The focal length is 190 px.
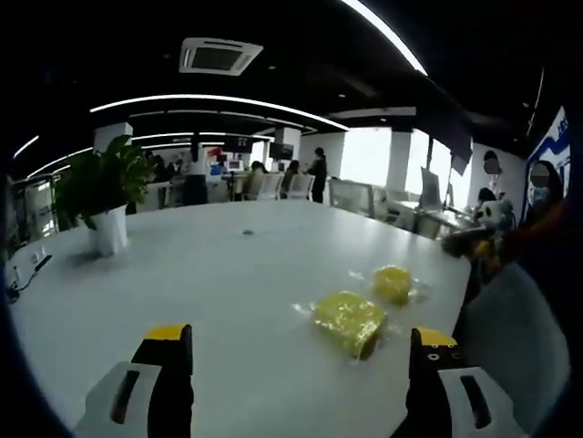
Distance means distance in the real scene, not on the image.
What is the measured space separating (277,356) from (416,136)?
14.085 feet

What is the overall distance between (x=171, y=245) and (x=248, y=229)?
0.241m

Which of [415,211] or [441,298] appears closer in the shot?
[441,298]

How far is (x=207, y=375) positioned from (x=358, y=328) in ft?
0.612

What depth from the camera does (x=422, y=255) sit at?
21.21 inches

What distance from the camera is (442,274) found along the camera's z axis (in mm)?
423

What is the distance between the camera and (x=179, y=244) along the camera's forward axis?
424 millimetres

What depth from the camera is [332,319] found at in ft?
0.742

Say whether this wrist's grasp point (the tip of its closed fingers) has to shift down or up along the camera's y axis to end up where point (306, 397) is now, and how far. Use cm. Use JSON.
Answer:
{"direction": "down", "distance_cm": 11.7}

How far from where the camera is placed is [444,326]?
24.2cm

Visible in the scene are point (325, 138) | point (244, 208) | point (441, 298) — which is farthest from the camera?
point (325, 138)

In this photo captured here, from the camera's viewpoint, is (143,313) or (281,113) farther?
(281,113)

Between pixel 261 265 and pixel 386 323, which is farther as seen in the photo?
pixel 261 265

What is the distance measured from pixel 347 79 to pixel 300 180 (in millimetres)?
1918

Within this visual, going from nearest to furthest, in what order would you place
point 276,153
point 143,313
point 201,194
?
1. point 143,313
2. point 201,194
3. point 276,153

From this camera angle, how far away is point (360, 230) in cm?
70.0

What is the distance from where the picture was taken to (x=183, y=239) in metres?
0.452

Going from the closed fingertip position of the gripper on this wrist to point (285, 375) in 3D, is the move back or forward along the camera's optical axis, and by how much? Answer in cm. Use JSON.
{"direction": "forward", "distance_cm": 4.8}

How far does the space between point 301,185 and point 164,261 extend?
262.5 cm

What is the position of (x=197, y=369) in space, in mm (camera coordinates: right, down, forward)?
(-117, 150, 154)

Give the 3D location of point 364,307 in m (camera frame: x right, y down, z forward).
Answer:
(0.089, 0.100, 0.246)

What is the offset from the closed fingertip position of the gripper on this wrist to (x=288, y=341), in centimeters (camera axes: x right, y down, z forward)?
(-1.4, 8.7, 9.7)

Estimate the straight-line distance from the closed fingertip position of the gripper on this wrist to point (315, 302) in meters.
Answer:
0.191

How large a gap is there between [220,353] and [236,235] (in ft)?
1.227

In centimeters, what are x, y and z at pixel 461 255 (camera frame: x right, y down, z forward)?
(63.9, 8.0, 56.9)

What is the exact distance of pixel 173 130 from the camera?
4.161 metres

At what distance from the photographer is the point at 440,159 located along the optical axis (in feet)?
8.249
